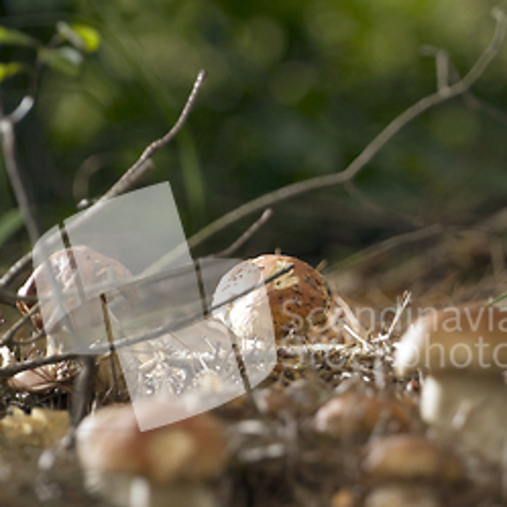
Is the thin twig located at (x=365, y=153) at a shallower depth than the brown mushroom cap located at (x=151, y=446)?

no

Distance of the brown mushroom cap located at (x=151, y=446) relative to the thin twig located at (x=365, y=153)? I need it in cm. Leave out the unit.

29.7

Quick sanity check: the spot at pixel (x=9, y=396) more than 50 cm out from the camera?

yes

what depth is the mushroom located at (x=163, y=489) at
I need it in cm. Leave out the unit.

41.3

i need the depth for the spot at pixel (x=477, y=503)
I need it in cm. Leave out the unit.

43.6

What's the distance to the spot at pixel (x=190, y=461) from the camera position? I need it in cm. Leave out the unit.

40.3

